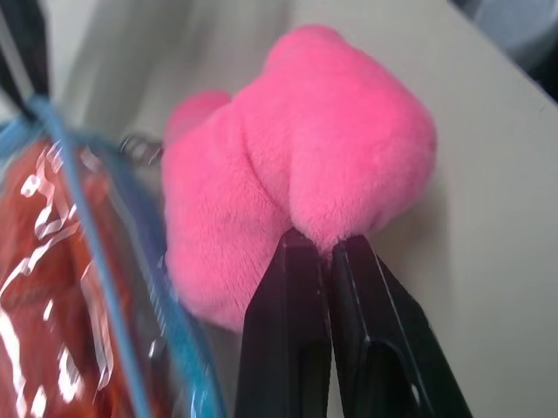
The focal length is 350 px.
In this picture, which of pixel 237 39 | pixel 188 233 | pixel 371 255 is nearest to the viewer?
pixel 371 255

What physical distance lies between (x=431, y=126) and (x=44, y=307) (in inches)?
5.28

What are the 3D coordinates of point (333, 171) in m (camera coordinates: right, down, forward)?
(0.013, -0.009, 0.082)

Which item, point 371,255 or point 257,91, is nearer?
point 371,255

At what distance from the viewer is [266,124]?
0.312 ft

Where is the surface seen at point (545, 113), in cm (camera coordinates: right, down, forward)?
(11.8, -4.3, 15.1)

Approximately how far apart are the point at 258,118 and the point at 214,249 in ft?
0.127

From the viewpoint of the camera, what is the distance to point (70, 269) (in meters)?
0.120

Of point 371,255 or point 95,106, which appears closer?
point 371,255

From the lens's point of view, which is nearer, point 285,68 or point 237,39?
point 285,68

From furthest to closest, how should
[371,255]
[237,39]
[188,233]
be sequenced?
[237,39]
[188,233]
[371,255]

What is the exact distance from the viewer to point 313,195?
8.2 centimetres

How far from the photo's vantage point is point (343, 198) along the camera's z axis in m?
0.079

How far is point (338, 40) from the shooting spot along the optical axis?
0.108 meters

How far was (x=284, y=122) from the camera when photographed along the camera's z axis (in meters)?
0.093

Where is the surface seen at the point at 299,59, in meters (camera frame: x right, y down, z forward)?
(0.006, -0.045, 0.102)

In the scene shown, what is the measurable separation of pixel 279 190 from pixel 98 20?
0.252m

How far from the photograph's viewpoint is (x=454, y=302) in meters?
0.133

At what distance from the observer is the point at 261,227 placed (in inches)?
3.66

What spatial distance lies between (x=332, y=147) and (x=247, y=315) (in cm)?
4.5

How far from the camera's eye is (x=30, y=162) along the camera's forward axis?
13.5 cm

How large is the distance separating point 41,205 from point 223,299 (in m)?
0.088

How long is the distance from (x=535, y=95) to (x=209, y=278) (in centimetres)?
16.6
